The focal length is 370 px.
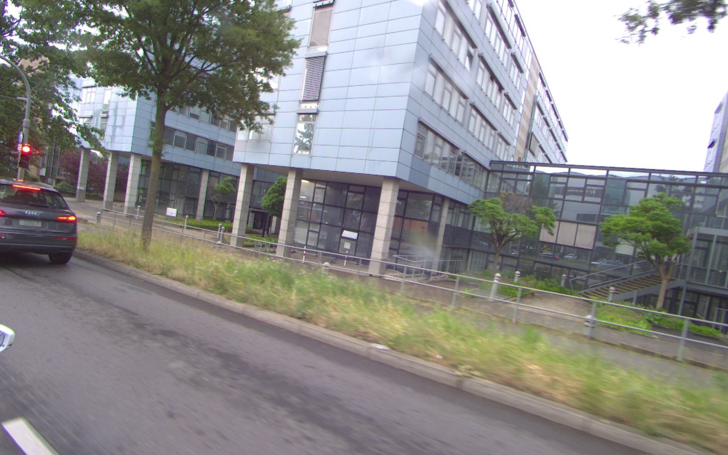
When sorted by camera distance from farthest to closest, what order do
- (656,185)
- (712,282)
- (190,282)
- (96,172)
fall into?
1. (96,172)
2. (656,185)
3. (712,282)
4. (190,282)

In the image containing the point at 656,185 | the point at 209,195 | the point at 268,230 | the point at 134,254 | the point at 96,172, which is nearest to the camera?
the point at 134,254

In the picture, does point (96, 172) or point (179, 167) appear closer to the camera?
point (179, 167)

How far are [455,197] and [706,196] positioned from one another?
15937 mm

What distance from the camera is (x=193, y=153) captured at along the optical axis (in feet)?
136

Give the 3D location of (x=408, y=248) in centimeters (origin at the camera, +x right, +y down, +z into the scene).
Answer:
(368, 89, 3197)

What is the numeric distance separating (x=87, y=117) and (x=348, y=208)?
112 feet

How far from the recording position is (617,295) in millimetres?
22321

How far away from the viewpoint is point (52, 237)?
733cm

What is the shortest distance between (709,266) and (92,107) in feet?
184

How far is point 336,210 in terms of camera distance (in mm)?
29899

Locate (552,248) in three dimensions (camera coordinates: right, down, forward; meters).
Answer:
(14.55, 0.81, 29.19)

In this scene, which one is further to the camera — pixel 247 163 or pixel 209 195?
pixel 209 195

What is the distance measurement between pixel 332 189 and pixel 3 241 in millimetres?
24371

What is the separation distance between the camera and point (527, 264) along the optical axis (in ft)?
98.9

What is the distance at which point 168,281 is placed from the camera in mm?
7282

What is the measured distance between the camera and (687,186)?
1019 inches

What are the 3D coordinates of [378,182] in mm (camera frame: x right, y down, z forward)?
(846, -3388, 23754)

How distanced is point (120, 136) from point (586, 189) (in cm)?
4281

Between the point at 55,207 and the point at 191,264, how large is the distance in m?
2.77

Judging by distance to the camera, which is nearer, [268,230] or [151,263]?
[151,263]

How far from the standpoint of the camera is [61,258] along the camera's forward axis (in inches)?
310

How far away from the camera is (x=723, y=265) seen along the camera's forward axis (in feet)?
77.9
